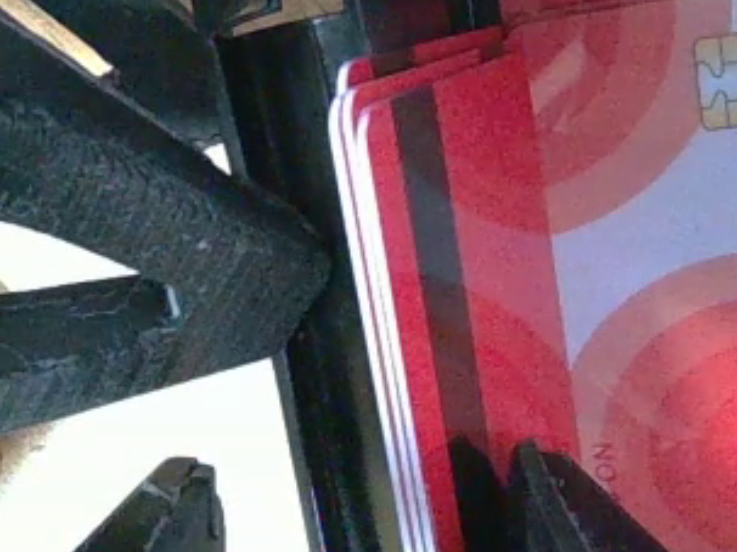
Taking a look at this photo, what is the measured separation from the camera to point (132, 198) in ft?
0.24

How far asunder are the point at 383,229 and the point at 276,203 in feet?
0.05

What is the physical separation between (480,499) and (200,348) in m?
0.03

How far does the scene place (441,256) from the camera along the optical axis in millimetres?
87

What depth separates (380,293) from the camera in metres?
0.08

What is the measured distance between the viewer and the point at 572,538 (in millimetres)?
77

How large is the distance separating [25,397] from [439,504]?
0.122 ft

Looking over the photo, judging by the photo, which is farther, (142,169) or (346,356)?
(346,356)

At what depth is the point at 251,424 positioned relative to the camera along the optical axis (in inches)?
5.74

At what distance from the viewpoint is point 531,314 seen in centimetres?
10.5

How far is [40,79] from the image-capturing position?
66mm

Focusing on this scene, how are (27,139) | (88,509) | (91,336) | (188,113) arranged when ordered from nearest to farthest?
(27,139)
(91,336)
(188,113)
(88,509)

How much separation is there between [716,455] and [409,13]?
6.5 cm

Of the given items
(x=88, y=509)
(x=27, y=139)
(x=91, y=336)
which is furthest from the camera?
(x=88, y=509)

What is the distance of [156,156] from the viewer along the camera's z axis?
74 millimetres

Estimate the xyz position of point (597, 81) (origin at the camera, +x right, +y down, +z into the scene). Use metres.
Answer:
(0.026, -0.022, 0.105)

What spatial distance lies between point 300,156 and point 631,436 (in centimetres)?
5.2

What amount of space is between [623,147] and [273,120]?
0.133ft

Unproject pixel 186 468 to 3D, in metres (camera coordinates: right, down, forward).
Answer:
(-0.017, 0.018, 0.090)

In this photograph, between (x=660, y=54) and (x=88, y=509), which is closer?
(x=660, y=54)

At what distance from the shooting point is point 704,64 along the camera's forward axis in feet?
0.33

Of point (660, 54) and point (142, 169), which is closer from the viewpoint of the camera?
point (142, 169)

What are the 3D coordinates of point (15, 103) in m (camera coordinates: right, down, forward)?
(-0.023, -0.011, 0.062)
